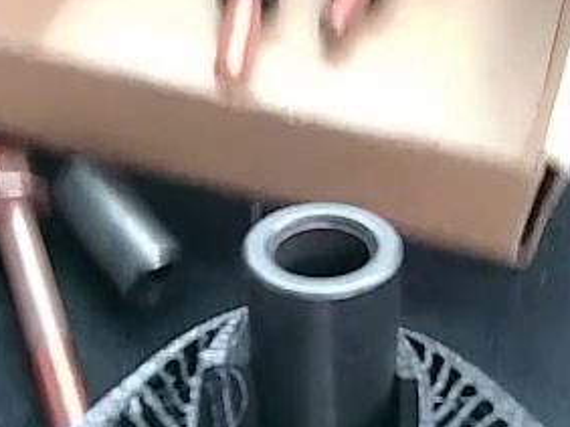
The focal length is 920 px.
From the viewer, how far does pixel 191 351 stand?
12.3 centimetres

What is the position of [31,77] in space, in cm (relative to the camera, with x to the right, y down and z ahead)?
(-5.8, -3.1, 21.5)

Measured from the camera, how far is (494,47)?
260 millimetres

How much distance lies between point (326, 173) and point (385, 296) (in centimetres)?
10.3

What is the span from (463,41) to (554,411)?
110mm

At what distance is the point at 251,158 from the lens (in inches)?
8.42

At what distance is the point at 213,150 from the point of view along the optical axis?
0.21 metres

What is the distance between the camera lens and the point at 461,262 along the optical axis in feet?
0.74

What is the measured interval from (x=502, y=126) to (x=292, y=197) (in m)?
0.06

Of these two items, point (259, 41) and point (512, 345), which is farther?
point (259, 41)

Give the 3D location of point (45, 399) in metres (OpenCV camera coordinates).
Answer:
(-0.051, 0.040, 0.199)

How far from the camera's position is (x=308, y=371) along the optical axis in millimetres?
111

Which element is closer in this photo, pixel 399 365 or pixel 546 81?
pixel 399 365

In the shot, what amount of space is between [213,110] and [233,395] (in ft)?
0.32

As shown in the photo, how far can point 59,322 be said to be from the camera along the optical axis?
20.7 cm

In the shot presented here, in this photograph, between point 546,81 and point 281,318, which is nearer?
point 281,318

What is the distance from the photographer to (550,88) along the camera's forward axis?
227 millimetres
